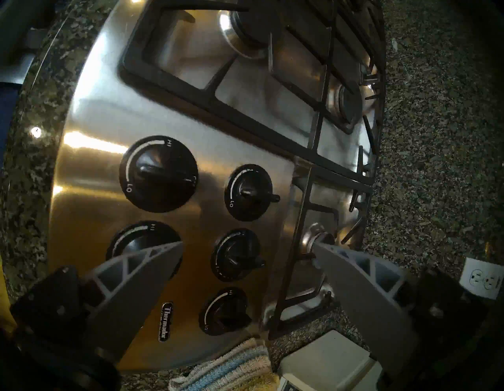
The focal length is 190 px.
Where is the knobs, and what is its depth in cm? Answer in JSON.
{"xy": [158, 173], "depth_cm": 14.3}
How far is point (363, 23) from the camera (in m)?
0.33
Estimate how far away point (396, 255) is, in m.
0.39
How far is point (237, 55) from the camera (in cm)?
21.6
